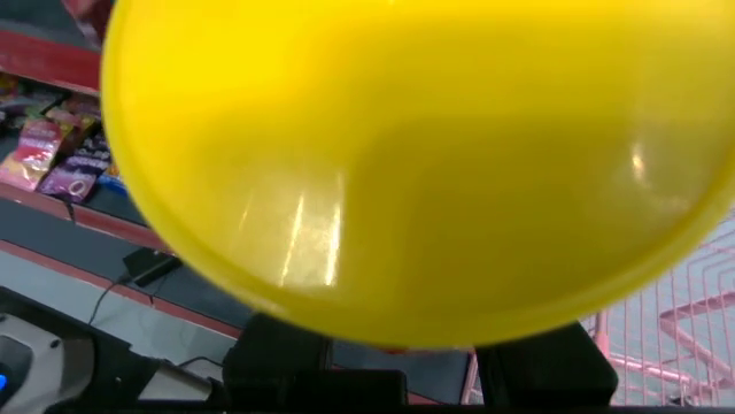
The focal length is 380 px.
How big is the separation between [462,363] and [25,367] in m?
0.878

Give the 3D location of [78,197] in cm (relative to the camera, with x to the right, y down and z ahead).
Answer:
(-57.9, -2.0, 75.9)

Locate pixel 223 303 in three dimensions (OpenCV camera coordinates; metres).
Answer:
(-0.399, 0.270, 1.061)

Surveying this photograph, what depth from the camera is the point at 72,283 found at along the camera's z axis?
1.157m

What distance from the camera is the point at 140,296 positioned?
3.564 feet

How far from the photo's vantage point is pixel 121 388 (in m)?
0.305

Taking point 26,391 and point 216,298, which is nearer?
point 26,391

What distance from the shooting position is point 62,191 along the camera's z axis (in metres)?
0.764

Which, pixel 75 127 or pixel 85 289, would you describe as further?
pixel 85 289

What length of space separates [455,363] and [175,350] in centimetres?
77.6

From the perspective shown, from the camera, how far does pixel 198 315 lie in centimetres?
105.7

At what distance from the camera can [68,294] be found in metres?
1.143

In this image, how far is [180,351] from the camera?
3.488 feet

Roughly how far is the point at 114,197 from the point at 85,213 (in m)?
0.066

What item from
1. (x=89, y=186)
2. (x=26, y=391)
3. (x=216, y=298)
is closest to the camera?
(x=26, y=391)

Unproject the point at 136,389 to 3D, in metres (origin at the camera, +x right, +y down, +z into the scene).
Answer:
(-0.180, 0.144, 0.296)

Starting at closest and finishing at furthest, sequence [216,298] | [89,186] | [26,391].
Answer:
1. [26,391]
2. [89,186]
3. [216,298]

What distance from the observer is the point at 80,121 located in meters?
0.850

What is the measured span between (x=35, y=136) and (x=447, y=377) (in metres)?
1.101

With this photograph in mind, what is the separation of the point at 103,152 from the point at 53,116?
16.5cm

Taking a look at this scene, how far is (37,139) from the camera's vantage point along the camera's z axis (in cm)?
81.5

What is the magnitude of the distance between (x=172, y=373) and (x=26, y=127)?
852 mm

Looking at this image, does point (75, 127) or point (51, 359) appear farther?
point (75, 127)
